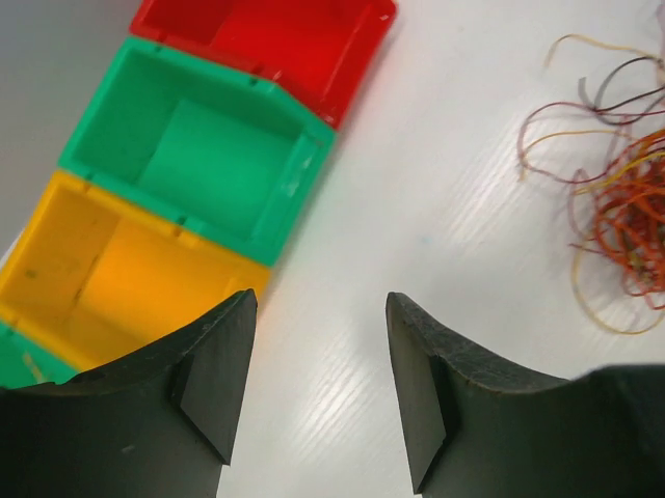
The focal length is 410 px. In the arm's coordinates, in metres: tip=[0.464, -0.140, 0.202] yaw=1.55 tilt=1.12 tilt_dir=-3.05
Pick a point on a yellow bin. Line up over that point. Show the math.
Yellow bin: pixel (102, 277)
Going straight down, the gripper lands at: (381, 322)
Gap right in the picture ≈ -0.255 m
Gap up in the picture ≈ 0.043 m
Picture right, in the arm's axes = (cos(yaw), sin(yaw)) = (cos(1.55), sin(1.55)) = (0.021, 1.000)
Picture up, in the arm's axes = (-sin(yaw), cos(yaw)) = (-1.000, 0.021)
Move = gap right × picture right + gap up × picture up = -0.255 × (0.021, 1.000) + 0.043 × (-1.000, 0.021) = (-0.048, -0.254) m
New position = tip + move = (0.464, -0.140) + (-0.048, -0.254) = (0.416, -0.394) m
Length of the move = √((-0.048)² + (-0.254)²) = 0.258 m
Lined up before the move (within 0.02 m)? 0.258 ≥ 0.02, so no
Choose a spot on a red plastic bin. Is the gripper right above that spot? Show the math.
Red plastic bin: pixel (315, 47)
Going straight down, the gripper lands at: (381, 322)
Gap right in the picture ≈ -0.051 m
Gap up in the picture ≈ 0.248 m
Picture right, in the arm's axes = (cos(yaw), sin(yaw)) = (cos(1.55), sin(1.55)) = (0.021, 1.000)
Picture up, in the arm's axes = (-sin(yaw), cos(yaw)) = (-1.000, 0.021)
Move = gap right × picture right + gap up × picture up = -0.051 × (0.021, 1.000) + 0.248 × (-1.000, 0.021) = (-0.249, -0.046) m
New position = tip + move = (0.464, -0.140) + (-0.249, -0.046) = (0.215, -0.186) m
Length of the move = √((-0.249)² + (-0.046)²) = 0.253 m
Lined up (within 0.02 m)? 0.253 ≥ 0.02, so no
